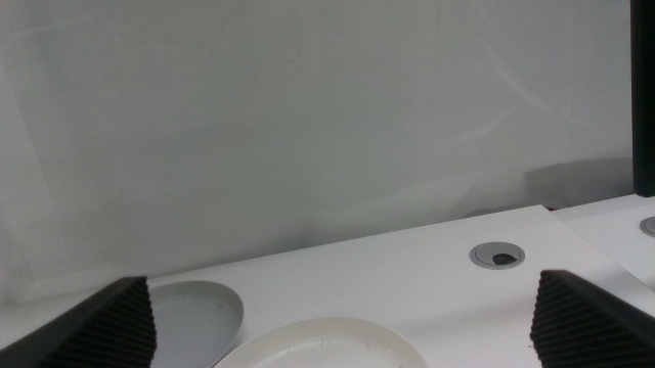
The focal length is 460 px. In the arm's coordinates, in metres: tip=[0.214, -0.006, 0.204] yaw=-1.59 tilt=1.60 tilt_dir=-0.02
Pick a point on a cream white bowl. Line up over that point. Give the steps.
Cream white bowl: pixel (318, 349)
Spot straight below the gripper: below the image
Offset right in the image ≈ -0.044 m
Offset up in the image ≈ 0.245 m
Image right, in the arm's axes = (cos(yaw), sin(yaw)) = (cos(-1.59), sin(-1.59)) = (-0.019, -1.000)
Image up, in the arm's axes = (-sin(yaw), cos(yaw)) = (1.000, -0.019)
Move = offset right × image right + offset up × image up = -0.044 × (-0.019, -1.000) + 0.245 × (1.000, -0.019) = (0.246, 0.039) m
New position = tip + move = (0.214, -0.006) + (0.246, 0.039) = (0.460, 0.033) m
Distance to move = √(0.246² + 0.039²) = 0.249 m
Lined up before moving (within 0.02 m)? 0.249 ≥ 0.02, so no
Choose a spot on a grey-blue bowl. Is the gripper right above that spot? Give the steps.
Grey-blue bowl: pixel (189, 308)
Spot straight below the gripper: below the image
Offset right in the image ≈ -0.191 m
Offset up in the image ≈ 0.340 m
Image right, in the arm's axes = (cos(yaw), sin(yaw)) = (cos(-1.59), sin(-1.59)) = (-0.019, -1.000)
Image up, in the arm's axes = (-sin(yaw), cos(yaw)) = (1.000, -0.019)
Move = offset right × image right + offset up × image up = -0.191 × (-0.019, -1.000) + 0.340 × (1.000, -0.019) = (0.344, 0.185) m
New position = tip + move = (0.214, -0.006) + (0.344, 0.185) = (0.558, 0.179) m
Distance to move = √(0.344² + 0.185²) = 0.391 m
Lined up (within 0.02 m)? 0.391 ≥ 0.02, so no
